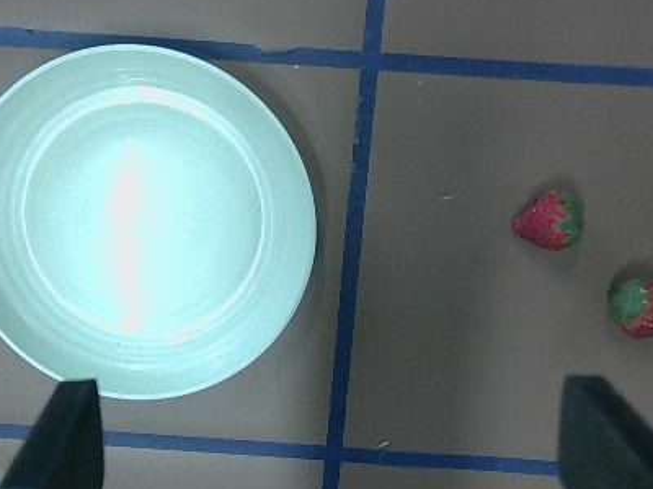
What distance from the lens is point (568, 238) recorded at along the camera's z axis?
1.370ft

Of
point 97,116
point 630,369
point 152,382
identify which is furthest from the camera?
point 630,369

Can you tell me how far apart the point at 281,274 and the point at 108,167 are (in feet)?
0.375

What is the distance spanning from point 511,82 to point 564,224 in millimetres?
83

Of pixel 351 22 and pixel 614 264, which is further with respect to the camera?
pixel 614 264

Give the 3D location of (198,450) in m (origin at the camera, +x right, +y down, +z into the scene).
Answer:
(-0.079, 0.127, 0.473)

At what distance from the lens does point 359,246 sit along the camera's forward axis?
1.461ft

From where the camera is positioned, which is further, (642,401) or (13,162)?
(642,401)

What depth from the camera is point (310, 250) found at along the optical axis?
0.423 metres

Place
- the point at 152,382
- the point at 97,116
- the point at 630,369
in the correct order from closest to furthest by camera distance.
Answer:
the point at 97,116
the point at 152,382
the point at 630,369

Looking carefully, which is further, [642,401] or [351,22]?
[642,401]

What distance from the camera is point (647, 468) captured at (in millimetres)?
116

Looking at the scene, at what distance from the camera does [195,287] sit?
17.27 inches

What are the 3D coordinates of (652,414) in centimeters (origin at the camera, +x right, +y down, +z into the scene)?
(19.5, 10.2, 47.9)

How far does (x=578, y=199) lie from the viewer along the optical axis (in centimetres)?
44.4

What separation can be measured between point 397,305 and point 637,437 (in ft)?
1.088

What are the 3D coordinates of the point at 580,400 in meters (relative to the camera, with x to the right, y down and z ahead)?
(0.045, 0.027, 0.140)

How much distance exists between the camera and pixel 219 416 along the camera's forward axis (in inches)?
18.42

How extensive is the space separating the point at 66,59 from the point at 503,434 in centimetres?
33.5

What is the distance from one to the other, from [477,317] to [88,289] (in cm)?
22.7

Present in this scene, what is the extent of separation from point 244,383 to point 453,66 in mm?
222

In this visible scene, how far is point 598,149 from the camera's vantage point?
0.437 m

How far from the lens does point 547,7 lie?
1.366ft
